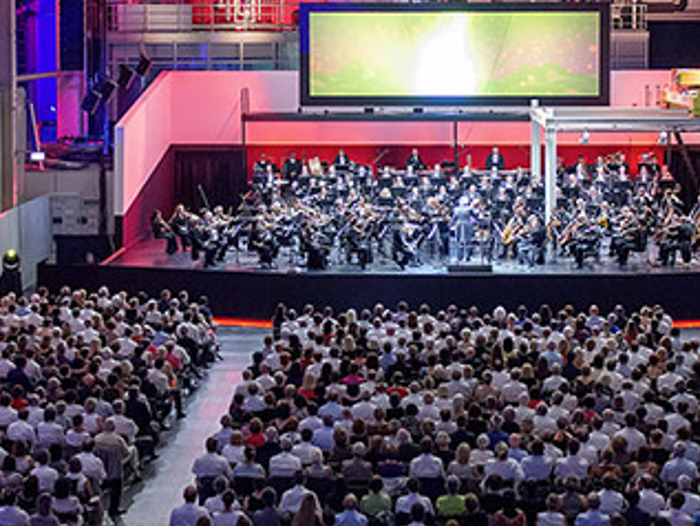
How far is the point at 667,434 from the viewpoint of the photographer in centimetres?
1342

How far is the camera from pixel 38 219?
27.2 meters

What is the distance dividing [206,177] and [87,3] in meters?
4.37

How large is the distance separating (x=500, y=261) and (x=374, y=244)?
6.42 ft

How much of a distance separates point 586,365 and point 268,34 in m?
20.6

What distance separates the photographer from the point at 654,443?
43.5ft

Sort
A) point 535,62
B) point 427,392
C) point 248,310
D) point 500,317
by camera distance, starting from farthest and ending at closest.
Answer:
1. point 535,62
2. point 248,310
3. point 500,317
4. point 427,392

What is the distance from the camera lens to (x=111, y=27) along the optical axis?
36.0 metres

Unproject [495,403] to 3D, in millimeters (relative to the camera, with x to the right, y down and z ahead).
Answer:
(1276, 1224, 14620)

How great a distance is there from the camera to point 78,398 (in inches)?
603

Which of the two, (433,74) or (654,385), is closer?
(654,385)

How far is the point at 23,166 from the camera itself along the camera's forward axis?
2786 centimetres

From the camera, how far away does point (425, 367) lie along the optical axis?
16.9 meters

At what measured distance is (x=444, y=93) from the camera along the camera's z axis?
30258mm

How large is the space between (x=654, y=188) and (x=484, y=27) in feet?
14.1

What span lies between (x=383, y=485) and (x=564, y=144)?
2125cm

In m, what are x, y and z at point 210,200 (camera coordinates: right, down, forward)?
(-2.74, -1.24, 32.85)

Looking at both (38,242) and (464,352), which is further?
(38,242)

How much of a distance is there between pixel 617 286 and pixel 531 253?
1.79 meters

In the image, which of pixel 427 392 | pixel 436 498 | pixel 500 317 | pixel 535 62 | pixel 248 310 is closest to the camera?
pixel 436 498

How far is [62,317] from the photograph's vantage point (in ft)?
61.6

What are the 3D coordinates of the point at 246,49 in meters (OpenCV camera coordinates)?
(-2.24, -4.60, 35.86)

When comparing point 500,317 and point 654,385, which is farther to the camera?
point 500,317
